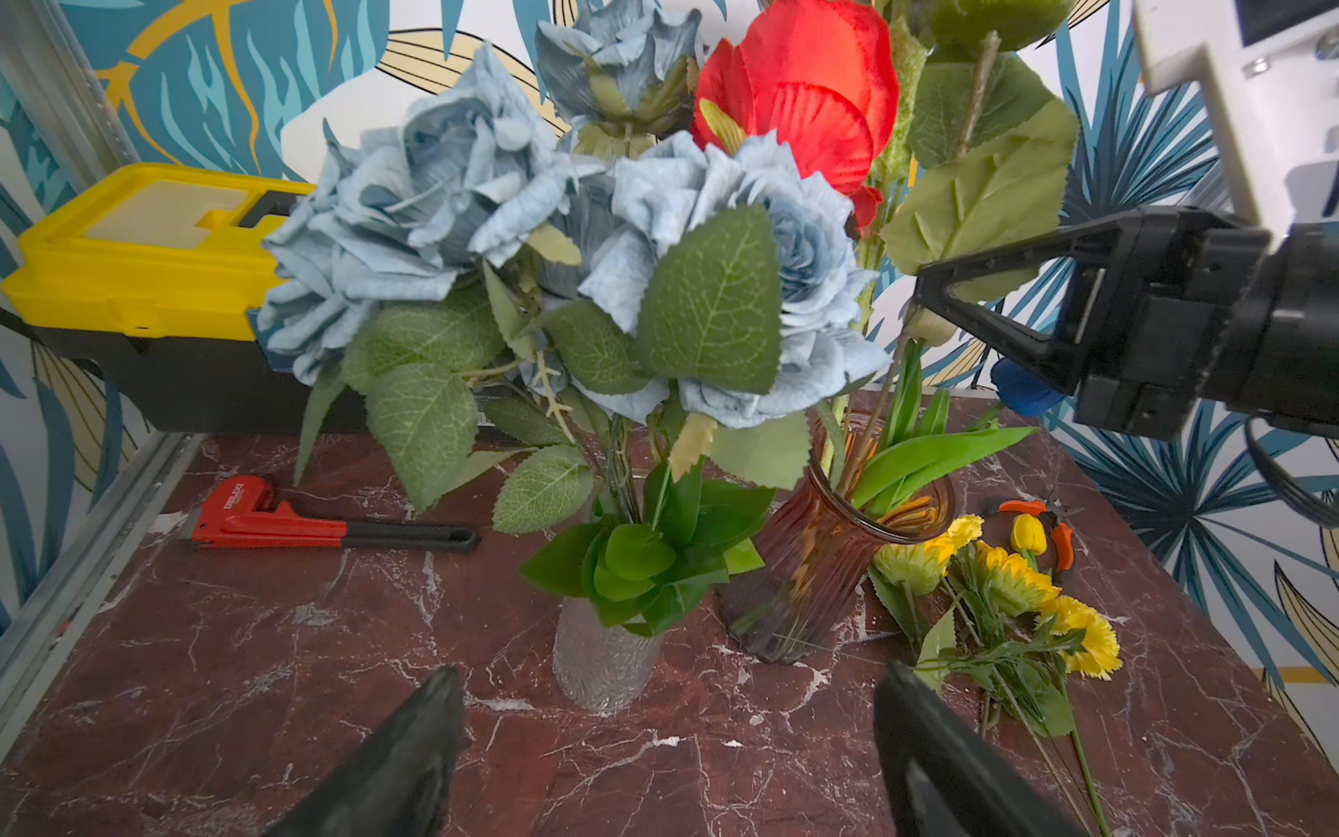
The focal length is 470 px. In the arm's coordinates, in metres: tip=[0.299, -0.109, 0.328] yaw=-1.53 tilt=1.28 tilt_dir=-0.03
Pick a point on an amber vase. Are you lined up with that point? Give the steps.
Amber vase: at (820, 566)
Spot straight below the gripper: below the picture
Error right in the picture ≈ 0.157 m
Error up in the picture ≈ 0.139 m
Picture right, in the arm's axes = (cos(yaw), sin(yaw)) = (cos(-1.53), sin(-1.53)) = (0.041, -0.999)
Picture up, in the arm's axes = (-sin(yaw), cos(yaw)) = (0.999, 0.041)
Move = error right · picture right + error up · picture up = 0.157 · (0.041, -0.999) + 0.139 · (0.999, 0.041) = (0.145, -0.151) m
Goal = tip + move = (0.299, -0.109) + (0.145, -0.151) = (0.444, -0.260) m
Distance to move = √(0.145² + (-0.151)²) = 0.209 m
Lined up (within 0.02 m)? 0.209 ≥ 0.02, so no
